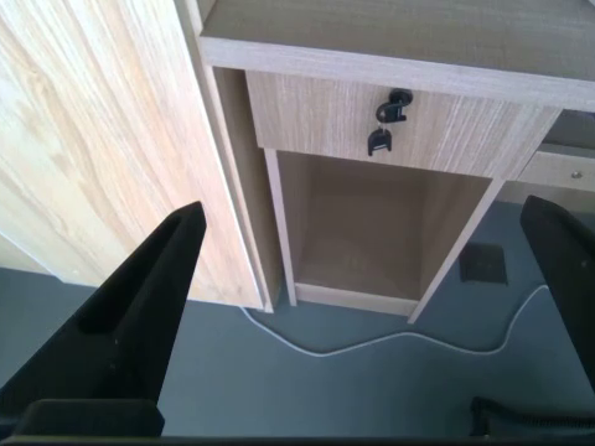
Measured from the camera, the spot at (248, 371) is 91.1 cm away.
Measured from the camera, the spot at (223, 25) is 34.6 cm away.
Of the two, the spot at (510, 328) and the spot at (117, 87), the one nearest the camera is the spot at (117, 87).
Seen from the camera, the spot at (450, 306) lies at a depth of 98.0 cm.
